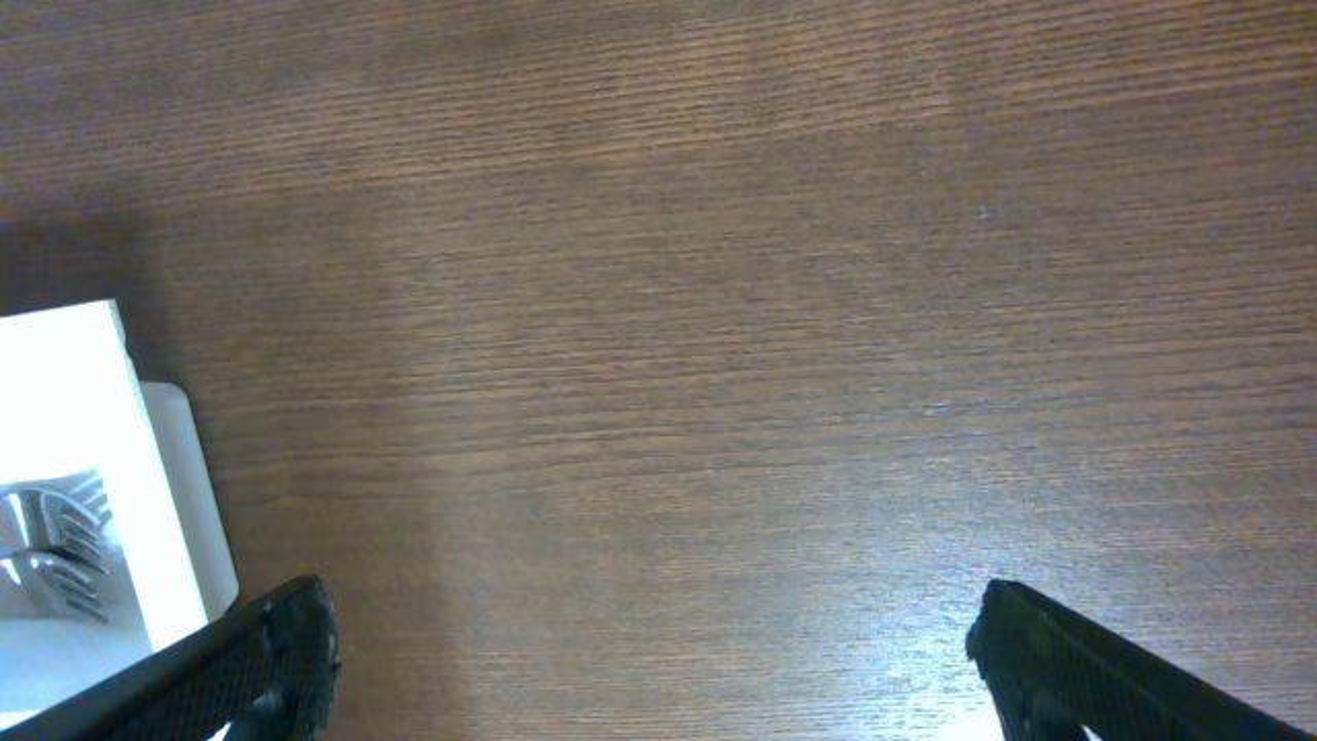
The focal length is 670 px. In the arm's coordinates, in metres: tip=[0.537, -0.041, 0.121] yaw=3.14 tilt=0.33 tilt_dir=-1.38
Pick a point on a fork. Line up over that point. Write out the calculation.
Fork: pixel (48, 587)
Spot straight below the gripper: (678, 433)
Offset right in the picture ≈ -0.221 m
Offset up in the picture ≈ -0.058 m
Picture right, in the arm's axes = (cos(yaw), sin(yaw)) = (cos(3.14), sin(3.14)) = (-1.000, 0.002)
Picture up, in the arm's axes = (-sin(yaw), cos(yaw)) = (-0.002, -1.000)
Move = offset right × picture right + offset up × picture up = -0.221 × (-1.000, 0.002) + (-0.058) × (-0.002, -1.000) = (0.221, 0.058) m
Goal = tip + move = (0.537, -0.041) + (0.221, 0.058) = (0.758, 0.017) m
Length of the move = √(0.221² + 0.058²) = 0.228 m
Lined up to begin with (within 0.02 m)? 0.228 ≥ 0.02, so no
